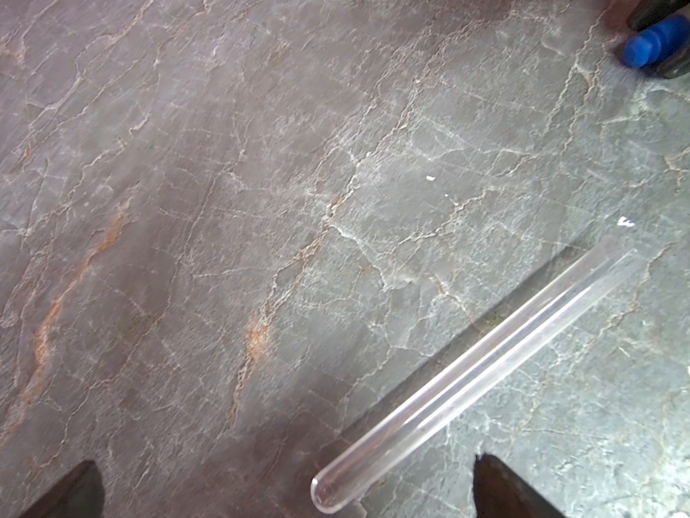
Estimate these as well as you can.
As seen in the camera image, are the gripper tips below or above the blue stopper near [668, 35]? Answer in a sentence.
In the camera image, the gripper tips are below the blue stopper near [668, 35].
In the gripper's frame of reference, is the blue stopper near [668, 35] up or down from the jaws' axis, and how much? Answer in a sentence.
The up/down move of the end effector in its own frame that lines it up with the blue stopper near [668, 35] is 0.098 metres up.
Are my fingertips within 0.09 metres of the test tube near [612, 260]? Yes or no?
no
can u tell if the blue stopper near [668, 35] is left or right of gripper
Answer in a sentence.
The blue stopper near [668, 35] lies to the gripper's right.
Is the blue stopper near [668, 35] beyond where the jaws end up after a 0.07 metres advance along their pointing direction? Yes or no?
yes
